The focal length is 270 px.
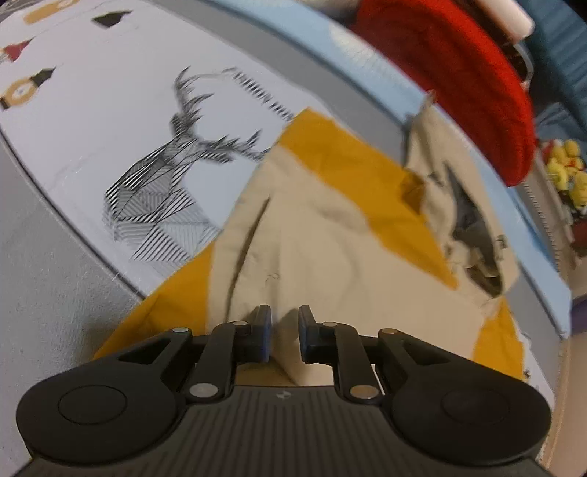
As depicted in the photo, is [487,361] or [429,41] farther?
[429,41]

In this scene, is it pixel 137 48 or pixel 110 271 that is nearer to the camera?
pixel 110 271

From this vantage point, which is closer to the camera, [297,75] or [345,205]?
[345,205]

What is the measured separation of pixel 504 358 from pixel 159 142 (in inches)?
21.74

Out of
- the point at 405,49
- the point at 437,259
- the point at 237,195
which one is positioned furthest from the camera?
the point at 405,49

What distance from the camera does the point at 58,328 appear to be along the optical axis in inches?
5.29

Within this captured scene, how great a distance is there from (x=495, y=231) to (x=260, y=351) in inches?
15.82

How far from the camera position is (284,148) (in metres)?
0.242

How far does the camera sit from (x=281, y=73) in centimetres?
32.6

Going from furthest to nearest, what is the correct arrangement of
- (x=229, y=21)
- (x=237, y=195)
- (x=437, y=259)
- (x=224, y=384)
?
1. (x=229, y=21)
2. (x=437, y=259)
3. (x=237, y=195)
4. (x=224, y=384)

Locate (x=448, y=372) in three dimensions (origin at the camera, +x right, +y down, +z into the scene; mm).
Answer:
(46, 36, 61)

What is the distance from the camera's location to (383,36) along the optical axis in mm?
417

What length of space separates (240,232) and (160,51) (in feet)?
0.891

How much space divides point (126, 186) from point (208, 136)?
0.306 ft

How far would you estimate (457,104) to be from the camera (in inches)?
17.56

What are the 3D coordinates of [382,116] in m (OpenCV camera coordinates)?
(0.162, -0.215, 0.400)

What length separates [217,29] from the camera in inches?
12.28

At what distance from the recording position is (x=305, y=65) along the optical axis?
35.9cm

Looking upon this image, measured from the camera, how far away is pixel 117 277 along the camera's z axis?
6.62 inches

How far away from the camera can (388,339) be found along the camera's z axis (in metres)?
0.088

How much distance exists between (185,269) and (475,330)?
1.132ft

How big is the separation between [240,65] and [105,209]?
0.254 meters

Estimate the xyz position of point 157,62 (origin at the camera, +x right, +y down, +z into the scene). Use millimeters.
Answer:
(-154, -219, 246)
